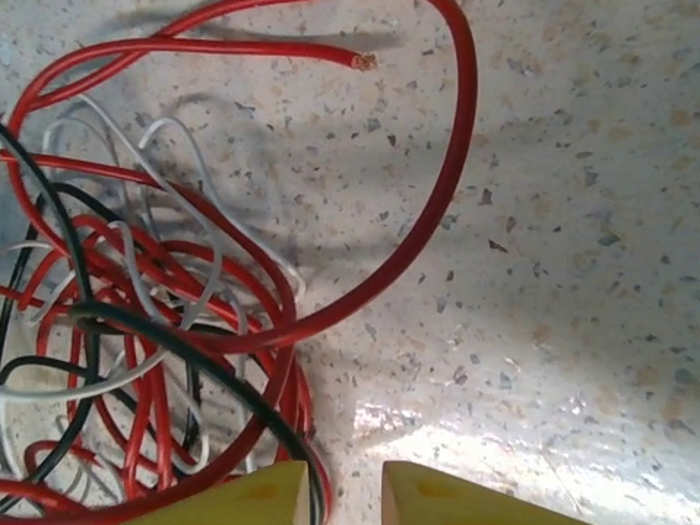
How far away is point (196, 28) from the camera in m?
0.15

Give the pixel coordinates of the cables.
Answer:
(117, 288)

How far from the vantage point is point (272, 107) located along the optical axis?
13.9 cm

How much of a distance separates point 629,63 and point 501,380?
6.5 cm

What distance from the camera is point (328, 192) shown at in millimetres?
135

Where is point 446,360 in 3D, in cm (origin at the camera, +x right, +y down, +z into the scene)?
(2.1, 2.2, 12.6)

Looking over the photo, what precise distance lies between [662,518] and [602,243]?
0.177ft

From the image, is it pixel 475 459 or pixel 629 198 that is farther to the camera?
pixel 475 459

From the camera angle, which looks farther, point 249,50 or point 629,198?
point 249,50

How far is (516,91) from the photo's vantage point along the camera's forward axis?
0.11 meters

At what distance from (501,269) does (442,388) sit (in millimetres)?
31

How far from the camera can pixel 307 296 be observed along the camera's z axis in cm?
14.4

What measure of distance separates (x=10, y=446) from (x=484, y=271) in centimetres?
21.9

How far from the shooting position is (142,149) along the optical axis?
0.546 ft

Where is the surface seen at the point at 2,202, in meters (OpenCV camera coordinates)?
(-0.132, -0.023, 0.212)

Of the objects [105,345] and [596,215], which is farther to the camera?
[105,345]

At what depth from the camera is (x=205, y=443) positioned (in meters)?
0.17

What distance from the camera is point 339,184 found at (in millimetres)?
133
